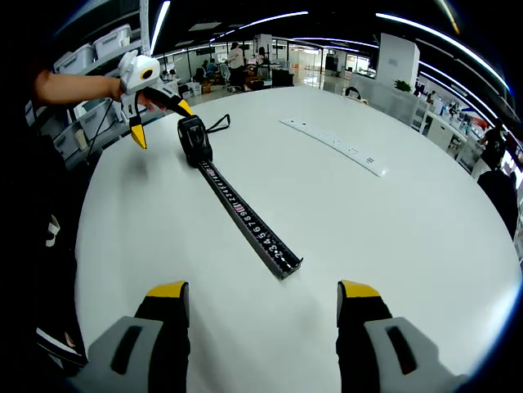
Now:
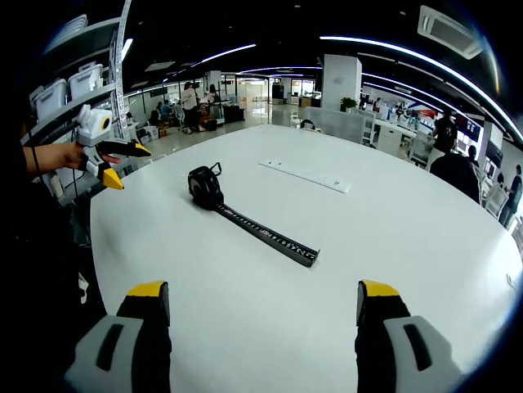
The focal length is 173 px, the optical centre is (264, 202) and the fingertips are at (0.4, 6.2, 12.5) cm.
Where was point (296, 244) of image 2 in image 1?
[273, 237]
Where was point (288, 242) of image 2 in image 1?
[264, 231]
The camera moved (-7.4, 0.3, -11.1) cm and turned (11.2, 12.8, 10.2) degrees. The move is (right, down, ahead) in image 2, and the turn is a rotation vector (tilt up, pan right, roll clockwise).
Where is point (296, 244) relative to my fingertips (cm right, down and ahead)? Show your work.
Match in image 1: (273, 237)
Lens distortion: small
Without the rotation = (273, 237) rotated by (-11.2, -12.8, -10.2) degrees = (243, 276)
Shift in x = 243 − 296 = -53 px
Pixels from centre = 243 − 264 = -21 px
Depth = (focal length × move right − pixels from centre × move ahead) ÷ shift = (173 × (-7.4) − (-21) × (-11.1)) ÷ (-53) = (-1280.2 − 233.1) ÷ (-53) = -1513.3 ÷ (-53) = 28.6 cm
Right of the camera ≈ 5.4 cm
Down from the camera ≈ 7.2 cm
Offset = (right, down, depth) − fingertips = (5.4, 7.2, 28.6) − (0.4, 6.2, 12.5) = (5.0, 1.0, 16.1) cm
Is that point where the fingertips would close? no
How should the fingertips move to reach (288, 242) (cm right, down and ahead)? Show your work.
Match in image 1: (264, 231)
Lens distortion: small
Without the rotation = (264, 231) rotated by (-11.2, -12.8, -10.2) degrees = (233, 272)
Shift in x = 233 − 288 = -55 px
Pixels from centre = 233 − 264 = -31 px
Depth = (focal length × move right − pixels from centre × move ahead) ÷ shift = (173 × (-7.4) − (-31) × (-11.1)) ÷ (-55) = (-1280.2 − 344.1) ÷ (-55) = -1624.3 ÷ (-55) = 29.5 cm
Right of the camera ≈ 4.2 cm
Down from the camera ≈ 7.1 cm
Offset = (right, down, depth) − fingertips = (4.2, 7.1, 29.5) − (0.4, 6.2, 12.5) = (3.8, 0.9, 17.0) cm
Is that point where the fingertips would close? no
